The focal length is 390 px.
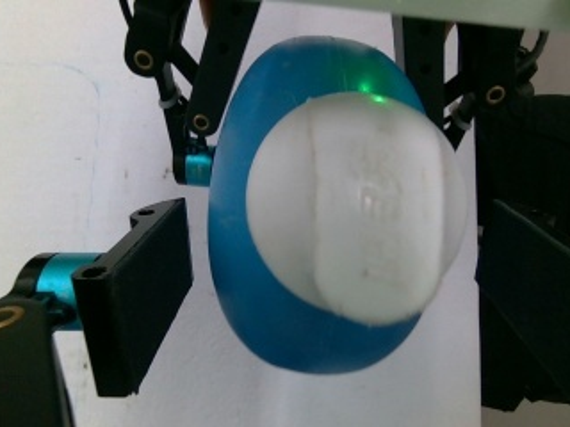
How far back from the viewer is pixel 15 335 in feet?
0.206

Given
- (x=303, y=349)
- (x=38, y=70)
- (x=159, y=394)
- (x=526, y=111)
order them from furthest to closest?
(x=526, y=111) > (x=38, y=70) > (x=159, y=394) > (x=303, y=349)

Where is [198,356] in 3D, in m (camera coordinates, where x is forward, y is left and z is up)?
(0.288, 0.064, -0.106)

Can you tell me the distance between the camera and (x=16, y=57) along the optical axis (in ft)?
1.026

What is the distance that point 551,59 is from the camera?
3.296 feet

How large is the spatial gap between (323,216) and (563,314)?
0.172 feet

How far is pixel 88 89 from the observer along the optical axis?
31.0cm

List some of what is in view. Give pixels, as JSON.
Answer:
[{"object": "bottle", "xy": [253, 267]}]

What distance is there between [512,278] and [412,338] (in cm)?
21.7

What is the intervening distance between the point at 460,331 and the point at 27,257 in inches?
13.08

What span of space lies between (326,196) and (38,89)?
31.9 cm

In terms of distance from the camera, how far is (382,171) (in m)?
0.082

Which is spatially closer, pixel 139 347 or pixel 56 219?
pixel 139 347

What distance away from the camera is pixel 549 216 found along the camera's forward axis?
0.406m

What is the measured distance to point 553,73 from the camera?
3.280ft

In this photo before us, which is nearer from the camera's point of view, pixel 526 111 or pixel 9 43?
pixel 9 43

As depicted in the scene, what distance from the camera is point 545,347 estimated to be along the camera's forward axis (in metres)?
0.080

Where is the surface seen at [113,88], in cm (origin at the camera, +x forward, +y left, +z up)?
(31.0, 13.5, 9.9)
